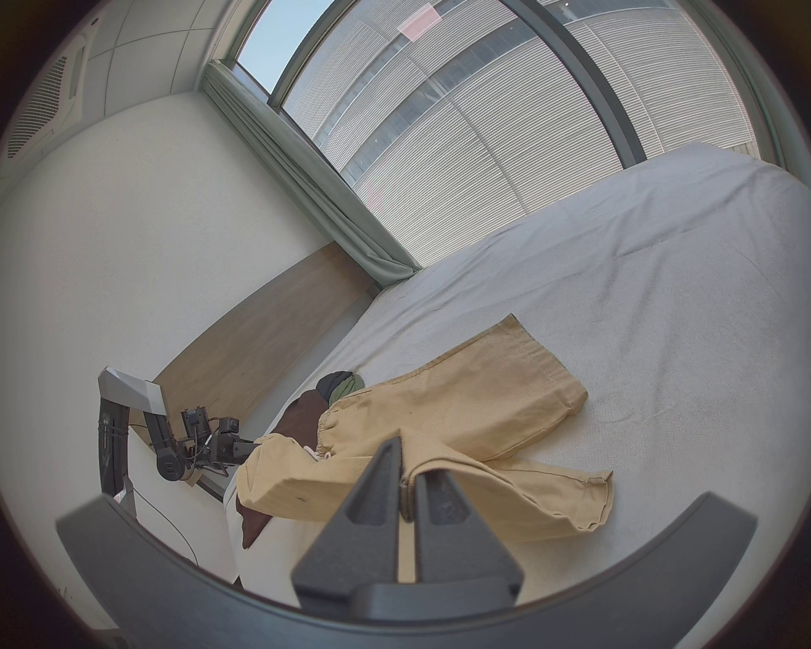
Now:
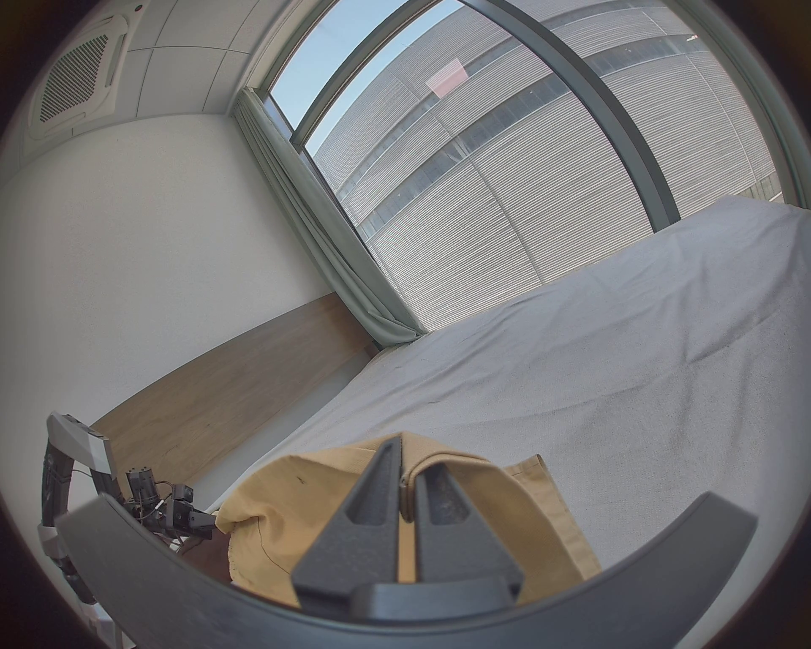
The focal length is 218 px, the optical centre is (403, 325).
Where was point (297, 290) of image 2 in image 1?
[298, 244]
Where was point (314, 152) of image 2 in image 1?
[293, 111]
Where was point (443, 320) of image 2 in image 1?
[436, 255]
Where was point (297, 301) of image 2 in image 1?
[300, 254]
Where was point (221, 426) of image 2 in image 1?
[254, 373]
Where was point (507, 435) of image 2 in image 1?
[492, 314]
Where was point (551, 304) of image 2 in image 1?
[526, 230]
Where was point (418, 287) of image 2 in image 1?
[410, 227]
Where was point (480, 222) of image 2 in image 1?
[462, 164]
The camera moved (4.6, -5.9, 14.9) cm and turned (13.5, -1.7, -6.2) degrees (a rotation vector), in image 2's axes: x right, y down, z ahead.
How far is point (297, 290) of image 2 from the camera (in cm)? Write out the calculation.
Same point in image 1: (298, 244)
Lens distortion: too large to triangulate
Depth ≈ 116.8 cm
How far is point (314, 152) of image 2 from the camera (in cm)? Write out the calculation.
Same point in image 1: (293, 111)
Lens distortion: too large to triangulate
Depth ≈ 121.9 cm
